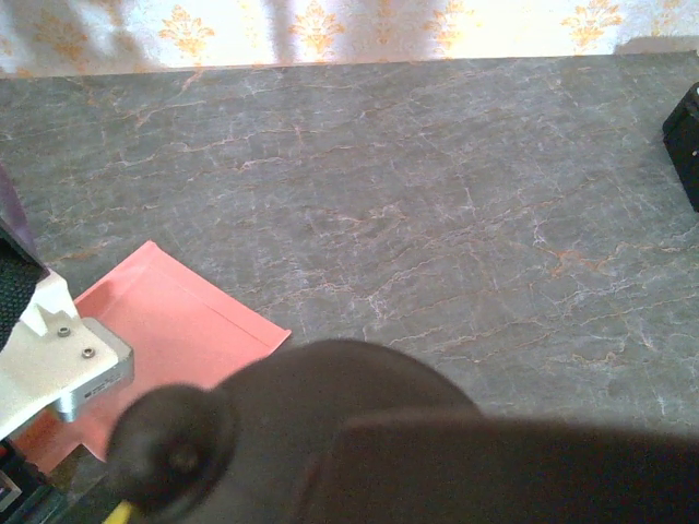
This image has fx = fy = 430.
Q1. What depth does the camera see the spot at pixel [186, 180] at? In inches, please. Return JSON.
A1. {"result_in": 15.4}

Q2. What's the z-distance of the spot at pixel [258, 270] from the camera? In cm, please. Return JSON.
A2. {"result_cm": 33.5}

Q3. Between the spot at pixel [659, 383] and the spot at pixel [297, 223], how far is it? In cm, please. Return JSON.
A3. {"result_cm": 28.2}

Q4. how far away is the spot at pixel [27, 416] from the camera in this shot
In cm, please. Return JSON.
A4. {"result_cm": 18.7}

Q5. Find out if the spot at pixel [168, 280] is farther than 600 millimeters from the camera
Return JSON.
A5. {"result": false}

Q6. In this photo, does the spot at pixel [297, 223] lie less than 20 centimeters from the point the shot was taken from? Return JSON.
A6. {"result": false}

